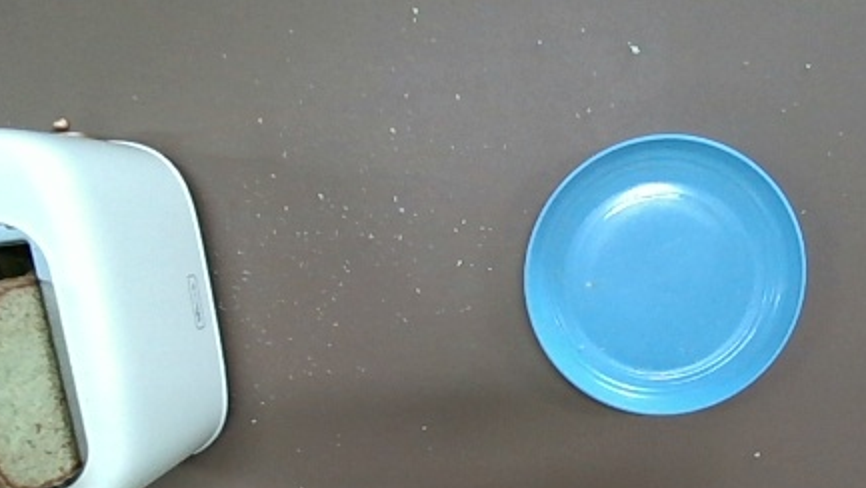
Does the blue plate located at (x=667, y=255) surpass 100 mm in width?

yes

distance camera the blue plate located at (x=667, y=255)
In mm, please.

Roughly 559 mm from the viewpoint.

